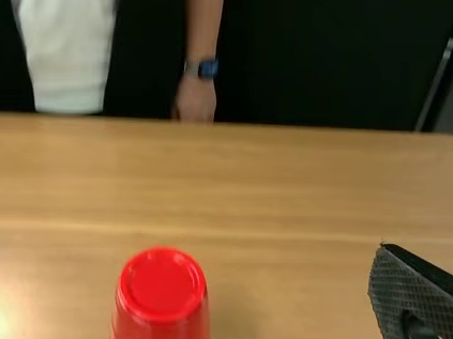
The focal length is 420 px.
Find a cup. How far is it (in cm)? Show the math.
Position in the image: (160, 322)
Opposite edges: (116, 309), (208, 309)
Apparent span = 208 - 116 = 92 px
Actual span ≈ 6.3 cm
Depth = focal length × actual span / apparent span = 420 × 6.3 / 92 = 28.8 cm
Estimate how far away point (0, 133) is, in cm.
63.6
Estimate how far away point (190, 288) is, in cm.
28.6
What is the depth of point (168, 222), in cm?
48.9
